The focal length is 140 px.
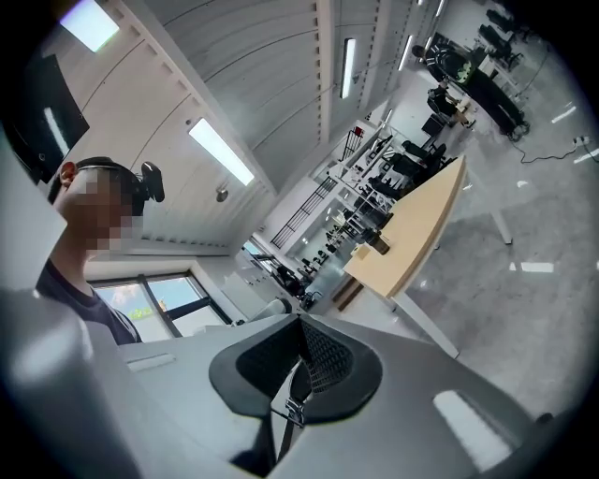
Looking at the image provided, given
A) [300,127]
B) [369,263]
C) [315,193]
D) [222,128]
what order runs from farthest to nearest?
[315,193] → [300,127] → [222,128] → [369,263]

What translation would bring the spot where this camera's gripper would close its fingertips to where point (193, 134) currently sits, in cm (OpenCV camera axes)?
(-89.2, -97.5, 74.5)

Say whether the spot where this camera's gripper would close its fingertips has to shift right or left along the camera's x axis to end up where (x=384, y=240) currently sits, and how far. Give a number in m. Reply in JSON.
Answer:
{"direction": "right", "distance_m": 0.512}

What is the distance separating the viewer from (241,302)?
1.972 meters

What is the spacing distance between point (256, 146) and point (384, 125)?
10.803 ft

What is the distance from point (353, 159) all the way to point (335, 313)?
10.756ft

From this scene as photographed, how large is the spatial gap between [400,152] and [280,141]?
10.264 ft

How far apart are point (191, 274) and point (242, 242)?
1.414 meters

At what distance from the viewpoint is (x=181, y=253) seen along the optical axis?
182.9 centimetres

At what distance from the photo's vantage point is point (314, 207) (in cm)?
402.5

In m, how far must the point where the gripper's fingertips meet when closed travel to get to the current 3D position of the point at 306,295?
3.588

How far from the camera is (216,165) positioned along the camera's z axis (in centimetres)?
163.4

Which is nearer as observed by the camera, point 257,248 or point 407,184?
point 407,184

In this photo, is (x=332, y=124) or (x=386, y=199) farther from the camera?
(x=332, y=124)

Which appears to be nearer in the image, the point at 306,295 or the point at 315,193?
the point at 306,295

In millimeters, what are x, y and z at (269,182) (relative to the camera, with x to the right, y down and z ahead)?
(-606, -1195, 2649)

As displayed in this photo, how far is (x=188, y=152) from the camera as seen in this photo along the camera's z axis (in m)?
1.196

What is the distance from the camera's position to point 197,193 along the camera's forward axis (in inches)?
66.51

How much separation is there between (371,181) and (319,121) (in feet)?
5.878

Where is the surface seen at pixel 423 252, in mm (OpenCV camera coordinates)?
(495, 36, 461)

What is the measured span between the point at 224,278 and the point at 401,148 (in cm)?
505.6

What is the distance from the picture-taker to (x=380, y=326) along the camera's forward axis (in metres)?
1.267

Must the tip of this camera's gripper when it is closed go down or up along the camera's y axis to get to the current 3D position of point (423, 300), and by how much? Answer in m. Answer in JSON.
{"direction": "down", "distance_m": 0.490}

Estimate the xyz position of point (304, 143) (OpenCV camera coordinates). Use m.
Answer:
(0.111, -2.236, 2.797)

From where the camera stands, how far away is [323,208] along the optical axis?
398.4 cm

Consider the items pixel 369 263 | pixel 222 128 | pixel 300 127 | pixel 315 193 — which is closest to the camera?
pixel 369 263

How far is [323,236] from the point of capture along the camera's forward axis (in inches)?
158.29
